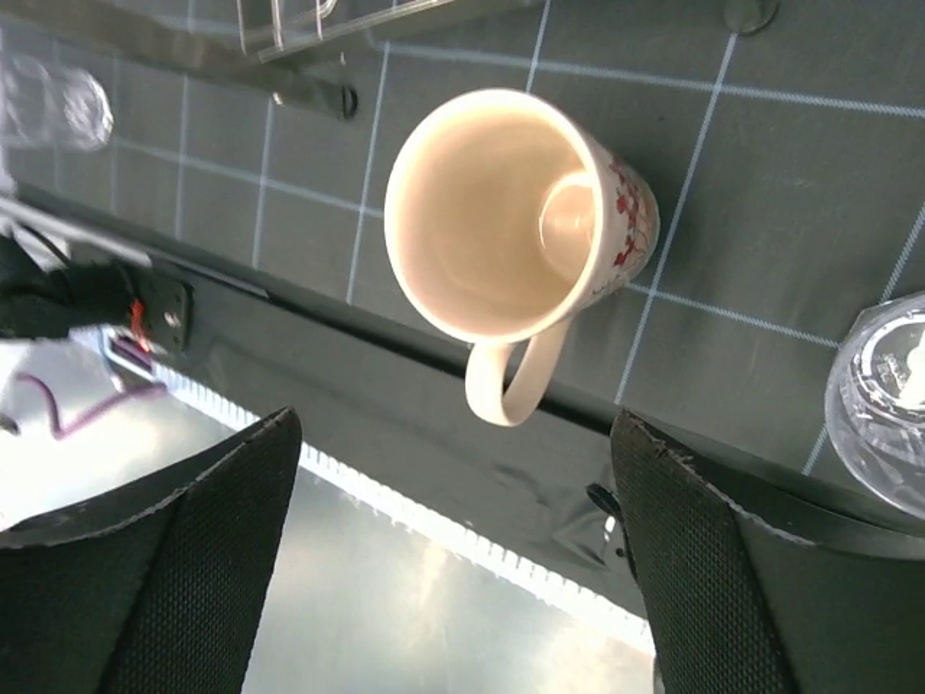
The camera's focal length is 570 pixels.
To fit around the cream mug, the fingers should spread 9.3 centimetres.
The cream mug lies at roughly 31.1 centimetres from the camera.
